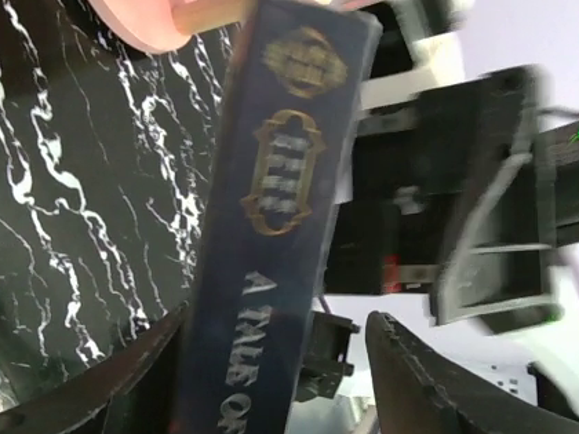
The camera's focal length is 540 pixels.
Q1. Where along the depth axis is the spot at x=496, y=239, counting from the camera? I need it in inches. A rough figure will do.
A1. Estimated at 9 in.

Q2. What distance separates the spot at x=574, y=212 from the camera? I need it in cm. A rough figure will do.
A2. The spot at x=574, y=212 sits about 30 cm away.

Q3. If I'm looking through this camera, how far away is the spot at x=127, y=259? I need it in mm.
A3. Close to 493 mm.

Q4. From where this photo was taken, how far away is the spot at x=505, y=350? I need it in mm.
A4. The spot at x=505, y=350 sits about 779 mm away.

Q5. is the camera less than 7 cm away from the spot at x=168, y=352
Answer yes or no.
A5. no

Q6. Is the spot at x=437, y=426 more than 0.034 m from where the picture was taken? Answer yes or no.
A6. yes

